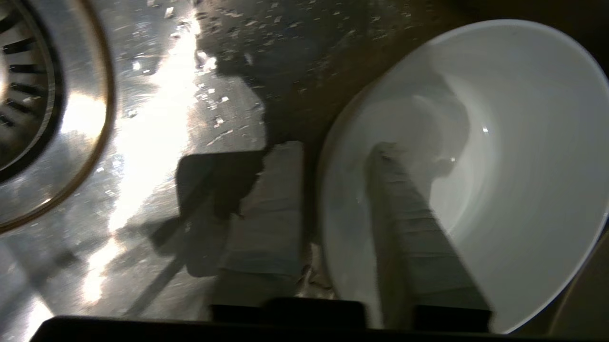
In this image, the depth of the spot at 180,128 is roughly 4.3 inches.
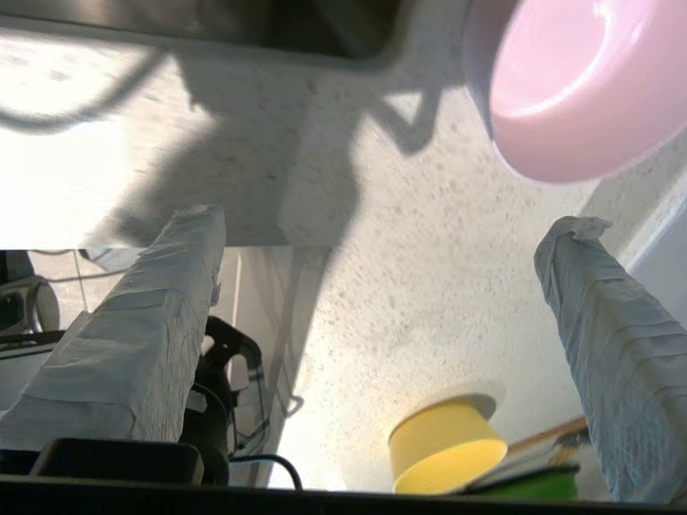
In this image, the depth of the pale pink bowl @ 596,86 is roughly 9.2 inches.
